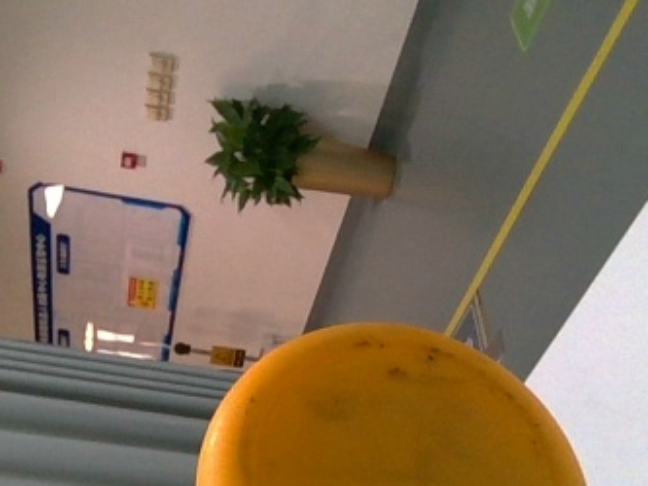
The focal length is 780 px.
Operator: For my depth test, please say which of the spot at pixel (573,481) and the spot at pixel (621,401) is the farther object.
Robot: spot at pixel (621,401)
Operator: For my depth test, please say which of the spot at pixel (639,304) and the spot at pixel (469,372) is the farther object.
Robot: spot at pixel (639,304)
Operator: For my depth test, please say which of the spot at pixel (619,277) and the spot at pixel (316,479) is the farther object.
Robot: spot at pixel (619,277)
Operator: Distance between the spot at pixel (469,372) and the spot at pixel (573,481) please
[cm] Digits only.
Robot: 1.4
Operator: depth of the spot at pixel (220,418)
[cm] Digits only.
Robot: 7.0
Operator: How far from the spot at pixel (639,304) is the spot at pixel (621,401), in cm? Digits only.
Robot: 6.6
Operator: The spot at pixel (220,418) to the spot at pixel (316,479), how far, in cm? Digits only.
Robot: 1.1
